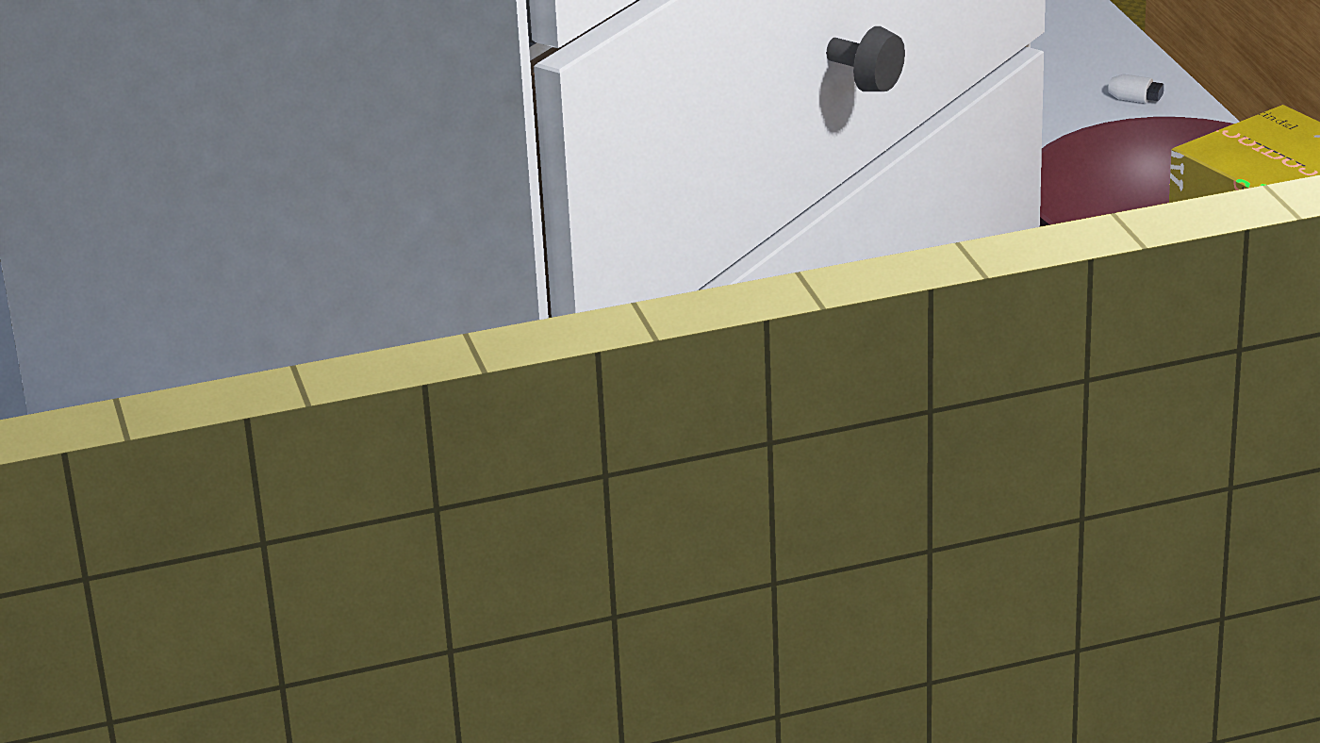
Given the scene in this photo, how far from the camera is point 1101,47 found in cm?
175.2

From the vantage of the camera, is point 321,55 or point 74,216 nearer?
point 321,55

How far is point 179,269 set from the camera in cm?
127.9

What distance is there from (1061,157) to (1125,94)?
146 millimetres

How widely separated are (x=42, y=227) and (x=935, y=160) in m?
0.396

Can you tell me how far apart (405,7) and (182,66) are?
0.435ft

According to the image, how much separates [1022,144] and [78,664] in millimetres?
791

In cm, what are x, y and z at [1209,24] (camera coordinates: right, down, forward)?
(40.7, -25.8, 226.1)

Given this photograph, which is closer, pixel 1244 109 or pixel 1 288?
pixel 1 288

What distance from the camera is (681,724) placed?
2.620 ft

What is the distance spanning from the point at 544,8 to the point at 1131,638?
37.8 centimetres

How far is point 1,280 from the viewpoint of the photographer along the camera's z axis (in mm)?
1569

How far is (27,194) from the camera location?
131.7 centimetres

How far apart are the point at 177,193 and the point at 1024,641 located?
54.9 centimetres

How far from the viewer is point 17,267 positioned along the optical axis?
1346 mm

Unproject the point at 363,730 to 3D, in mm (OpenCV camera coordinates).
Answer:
(-75, 91, 769)

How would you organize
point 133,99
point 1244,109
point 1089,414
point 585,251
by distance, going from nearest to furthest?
point 1089,414, point 585,251, point 133,99, point 1244,109

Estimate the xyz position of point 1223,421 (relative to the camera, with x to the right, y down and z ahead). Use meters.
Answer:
(0.148, 0.013, 0.802)

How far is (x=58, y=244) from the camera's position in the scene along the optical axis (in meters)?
1.320

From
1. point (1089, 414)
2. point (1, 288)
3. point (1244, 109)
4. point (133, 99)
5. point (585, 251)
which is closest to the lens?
point (1089, 414)

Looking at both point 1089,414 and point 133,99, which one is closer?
point 1089,414

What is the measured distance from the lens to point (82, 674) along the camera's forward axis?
737mm

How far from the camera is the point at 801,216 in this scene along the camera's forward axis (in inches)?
51.19
